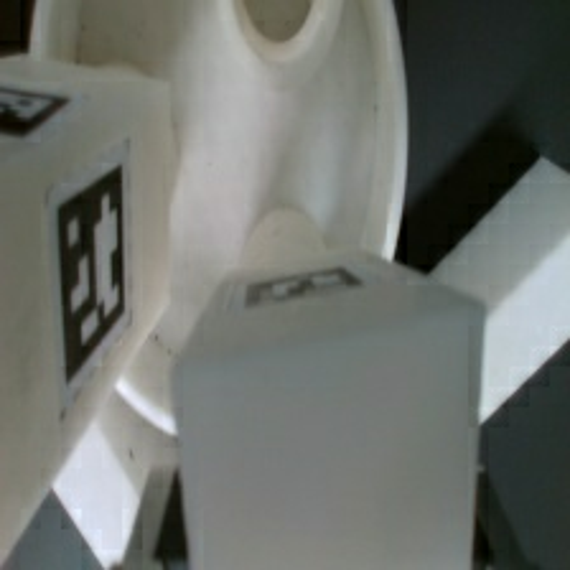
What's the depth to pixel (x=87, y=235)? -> 7.6 centimeters
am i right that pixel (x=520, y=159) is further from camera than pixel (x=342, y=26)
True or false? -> True
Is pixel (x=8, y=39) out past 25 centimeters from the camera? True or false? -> False
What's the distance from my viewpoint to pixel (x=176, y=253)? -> 13.2 centimeters
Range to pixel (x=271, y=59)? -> 12.0 centimeters
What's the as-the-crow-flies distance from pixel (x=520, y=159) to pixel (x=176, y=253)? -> 12.5 centimeters
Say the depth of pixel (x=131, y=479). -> 13.0 centimeters
